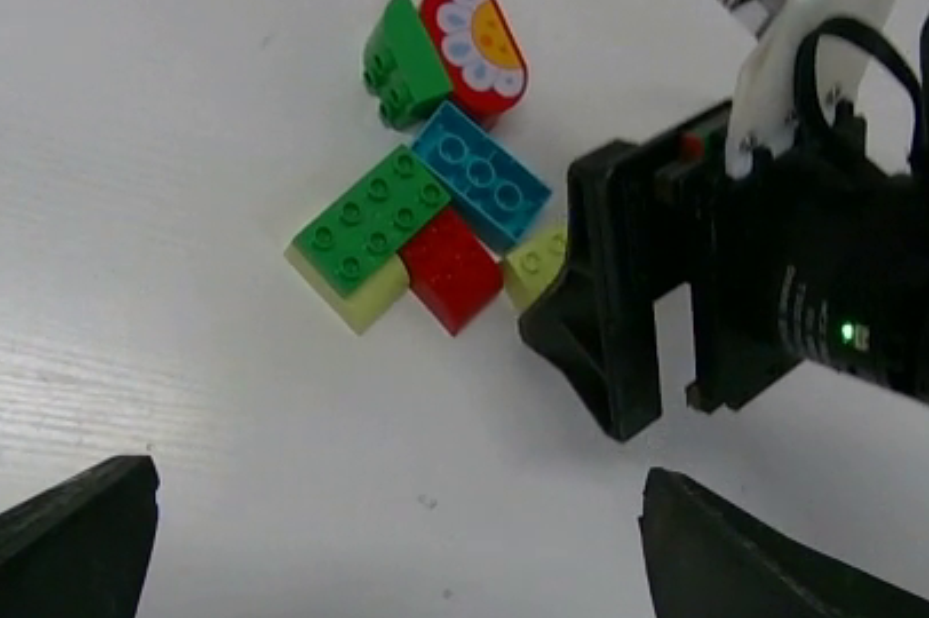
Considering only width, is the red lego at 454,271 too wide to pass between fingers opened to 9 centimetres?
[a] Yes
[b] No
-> [b] No
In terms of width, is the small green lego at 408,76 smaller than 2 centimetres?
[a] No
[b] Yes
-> [a] No
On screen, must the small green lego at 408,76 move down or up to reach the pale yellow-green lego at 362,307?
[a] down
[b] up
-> [a] down
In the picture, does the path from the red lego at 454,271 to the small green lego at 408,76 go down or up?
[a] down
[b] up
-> [b] up
